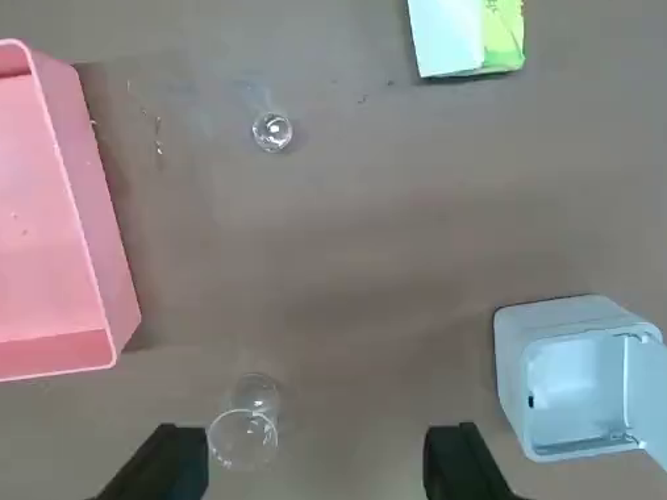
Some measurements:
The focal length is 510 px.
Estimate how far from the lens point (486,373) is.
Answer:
0.642 m.
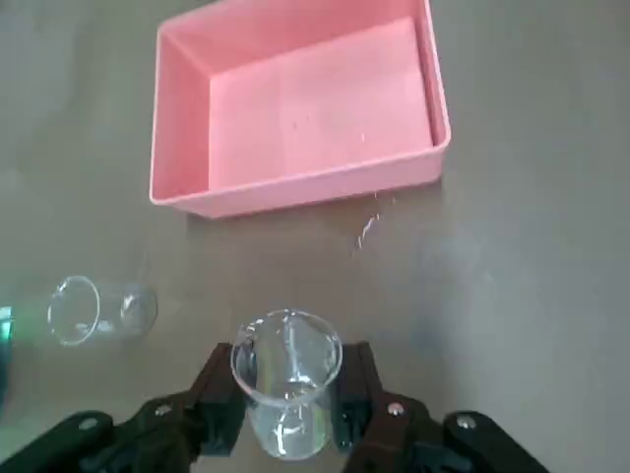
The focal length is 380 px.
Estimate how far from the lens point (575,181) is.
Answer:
0.385 m.
